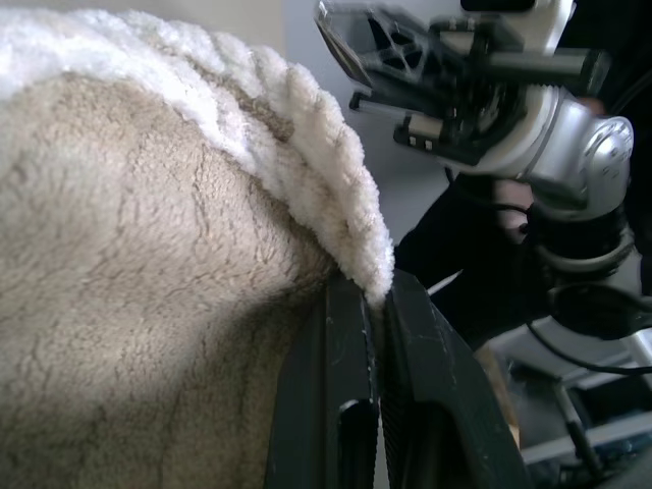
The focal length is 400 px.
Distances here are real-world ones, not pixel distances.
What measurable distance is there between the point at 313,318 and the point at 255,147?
36 mm

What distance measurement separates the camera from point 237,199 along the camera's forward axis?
0.270 feet

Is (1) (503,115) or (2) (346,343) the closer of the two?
(2) (346,343)

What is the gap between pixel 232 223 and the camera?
81mm

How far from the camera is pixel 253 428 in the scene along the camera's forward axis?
0.080 metres

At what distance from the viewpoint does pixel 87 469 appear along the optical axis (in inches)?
2.88

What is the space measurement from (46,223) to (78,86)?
0.023m

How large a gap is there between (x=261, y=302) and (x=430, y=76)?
11.1cm

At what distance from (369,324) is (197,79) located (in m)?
0.056

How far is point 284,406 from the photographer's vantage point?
0.202ft

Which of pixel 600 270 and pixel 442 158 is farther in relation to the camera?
pixel 600 270

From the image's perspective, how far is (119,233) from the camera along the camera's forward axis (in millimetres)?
69

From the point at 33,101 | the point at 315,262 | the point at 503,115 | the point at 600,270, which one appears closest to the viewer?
the point at 33,101

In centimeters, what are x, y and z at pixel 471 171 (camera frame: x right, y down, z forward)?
(7.0, -3.6, 19.3)

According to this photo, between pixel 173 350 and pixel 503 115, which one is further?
pixel 503 115

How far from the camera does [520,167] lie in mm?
204

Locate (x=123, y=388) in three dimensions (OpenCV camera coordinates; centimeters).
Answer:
(-3.7, 2.6, 7.4)

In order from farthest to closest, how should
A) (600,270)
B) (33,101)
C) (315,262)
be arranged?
(600,270) > (315,262) > (33,101)

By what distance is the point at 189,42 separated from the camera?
0.248ft

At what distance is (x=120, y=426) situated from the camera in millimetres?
74

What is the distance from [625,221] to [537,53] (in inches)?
6.66

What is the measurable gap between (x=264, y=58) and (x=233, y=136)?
0.017 m

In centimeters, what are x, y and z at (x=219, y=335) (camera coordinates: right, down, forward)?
(-2.2, 1.9, 8.4)
